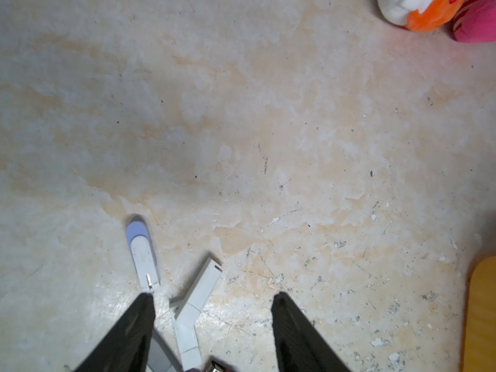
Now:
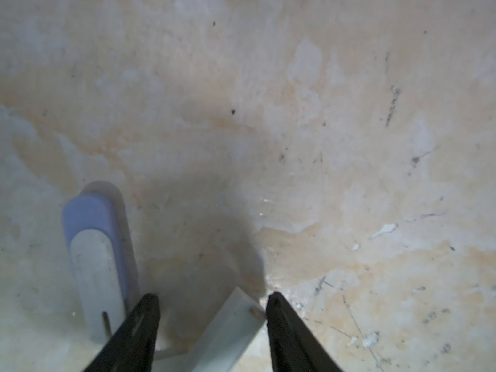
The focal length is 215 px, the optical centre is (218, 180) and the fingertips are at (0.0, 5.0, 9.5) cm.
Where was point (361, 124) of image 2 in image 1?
[253, 174]
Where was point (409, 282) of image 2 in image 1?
[292, 245]
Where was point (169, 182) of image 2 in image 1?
[170, 211]
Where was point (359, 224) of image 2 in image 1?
[261, 219]
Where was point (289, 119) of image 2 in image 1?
[221, 176]
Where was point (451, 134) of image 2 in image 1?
[294, 173]
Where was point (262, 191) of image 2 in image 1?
[213, 210]
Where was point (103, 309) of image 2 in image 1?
[146, 273]
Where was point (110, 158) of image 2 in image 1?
[143, 204]
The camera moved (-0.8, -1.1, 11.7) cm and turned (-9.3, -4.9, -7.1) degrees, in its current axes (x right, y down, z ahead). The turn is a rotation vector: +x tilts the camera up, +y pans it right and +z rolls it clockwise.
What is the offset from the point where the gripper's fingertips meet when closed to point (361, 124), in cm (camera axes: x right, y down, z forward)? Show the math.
Same point in image 1: (253, 174)
Lens distortion: small
Without the rotation = (253, 174) rotated by (9.3, 4.9, 7.1) degrees = (276, 144)
Shift in x = 276 - 361 = -85 px
Pixels from centre = 276 - 218 = 58 px
Depth = (focal length * move right - pixels from centre * move ahead) / shift = (215 * (-0.8) - 58 * 11.7) / (-85) = (-172 - 678.6) / (-85) = -850.6 / (-85) = 10.0 cm
Right of the camera = (x - centre x) * depth / focal length = (361 - 218) * 10.0 / 215 = 6.7 cm
Down from the camera = (y - centre y) * depth / focal length = (124 - 180) * 10.0 / 215 = -2.6 cm
Offset = (right, down, depth) - fingertips = (6.7, -2.6, 10.0) - (0.0, 5.0, 9.5) = (6.7, -7.6, 0.5) cm
Between the fingers? no
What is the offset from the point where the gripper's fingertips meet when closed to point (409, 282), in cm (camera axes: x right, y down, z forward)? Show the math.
Same point in image 1: (292, 245)
Lens distortion: small
Without the rotation = (292, 245) rotated by (9.3, 4.9, 7.1) degrees = (303, 219)
Shift in x = 303 - 409 = -106 px
Pixels from centre = 303 - 218 = 85 px
Depth = (focal length * move right - pixels from centre * move ahead) / shift = (215 * (-0.8) - 85 * 11.7) / (-106) = (-172 - 994.5) / (-106) = -1166.5 / (-106) = 11.0 cm
Right of the camera: about 9.8 cm
Down from the camera: about 4.9 cm
Offset = (right, down, depth) - fingertips = (9.8, 4.9, 11.0) - (0.0, 5.0, 9.5) = (9.8, -0.1, 1.5) cm
Between the fingers? no
